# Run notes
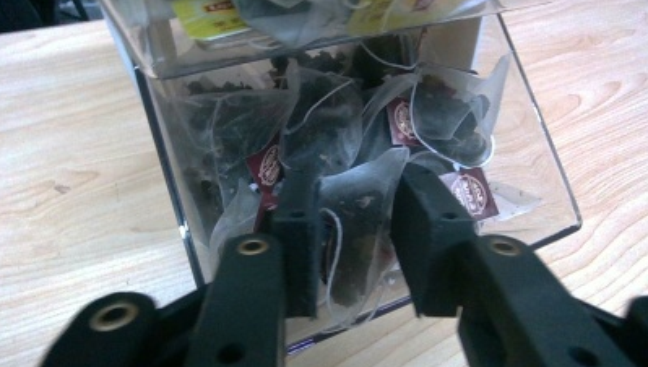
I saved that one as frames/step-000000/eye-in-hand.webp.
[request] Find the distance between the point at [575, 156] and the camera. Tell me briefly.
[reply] It's about 9.8 inches away.
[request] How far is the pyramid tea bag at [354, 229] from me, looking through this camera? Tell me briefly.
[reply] The depth is 3.9 inches.
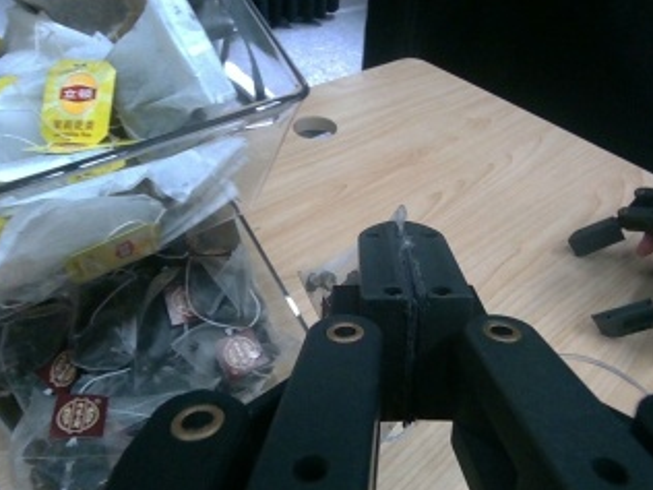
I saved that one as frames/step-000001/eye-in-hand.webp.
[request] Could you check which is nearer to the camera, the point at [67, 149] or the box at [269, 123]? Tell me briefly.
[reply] That would be the box at [269, 123].
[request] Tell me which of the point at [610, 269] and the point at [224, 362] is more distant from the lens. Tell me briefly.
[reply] The point at [610, 269] lies farther out.
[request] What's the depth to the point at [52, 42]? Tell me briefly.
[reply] 7.6 inches from the camera.
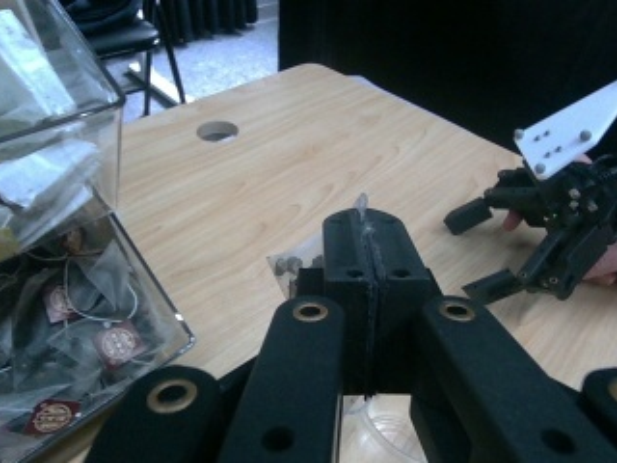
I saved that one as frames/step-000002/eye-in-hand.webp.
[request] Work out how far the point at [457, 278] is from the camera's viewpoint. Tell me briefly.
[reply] 14.1 inches, roughly.
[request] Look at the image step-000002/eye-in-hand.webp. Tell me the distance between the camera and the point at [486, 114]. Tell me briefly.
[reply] 48.4 inches, roughly.
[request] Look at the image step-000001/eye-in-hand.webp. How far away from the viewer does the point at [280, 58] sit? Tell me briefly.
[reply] The depth is 5.4 inches.
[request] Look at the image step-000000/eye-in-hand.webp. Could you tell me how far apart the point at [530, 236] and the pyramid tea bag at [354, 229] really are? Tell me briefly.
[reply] Just about 6.2 inches.
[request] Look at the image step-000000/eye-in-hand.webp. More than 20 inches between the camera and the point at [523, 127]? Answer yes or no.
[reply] no
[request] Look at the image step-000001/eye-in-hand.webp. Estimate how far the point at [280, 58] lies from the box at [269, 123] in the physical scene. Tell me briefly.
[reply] approx 0.8 inches
